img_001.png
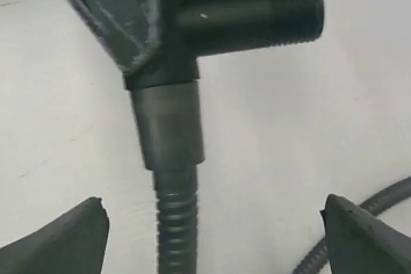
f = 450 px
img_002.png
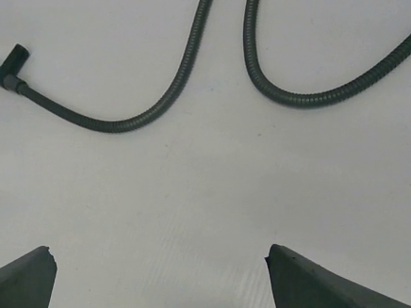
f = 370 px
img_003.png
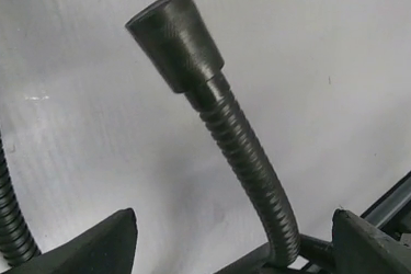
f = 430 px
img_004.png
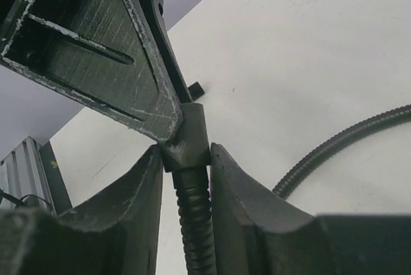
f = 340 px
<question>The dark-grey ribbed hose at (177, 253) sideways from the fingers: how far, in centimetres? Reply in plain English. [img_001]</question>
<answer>Close to 1.3 centimetres to the left.</answer>
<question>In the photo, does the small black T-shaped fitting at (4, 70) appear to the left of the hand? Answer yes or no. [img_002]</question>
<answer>Yes</answer>
